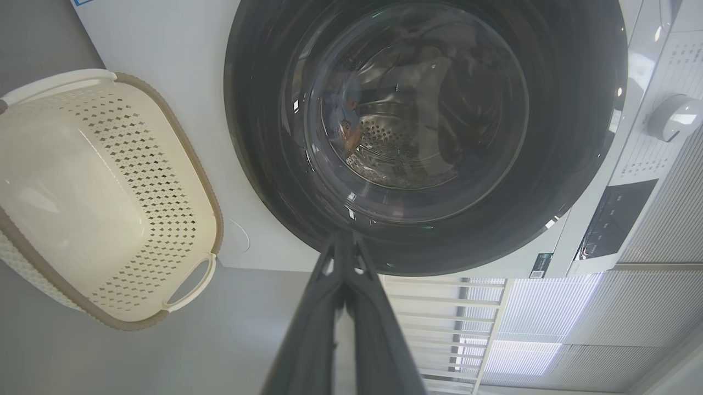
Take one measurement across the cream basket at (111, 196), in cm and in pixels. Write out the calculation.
True span ≈ 28.0 cm
Opposite edges: (111, 72), (111, 326)
Apparent span = 326 - 72 = 254 px
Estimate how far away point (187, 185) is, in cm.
44.1
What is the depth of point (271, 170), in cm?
38.6
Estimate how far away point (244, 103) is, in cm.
33.9
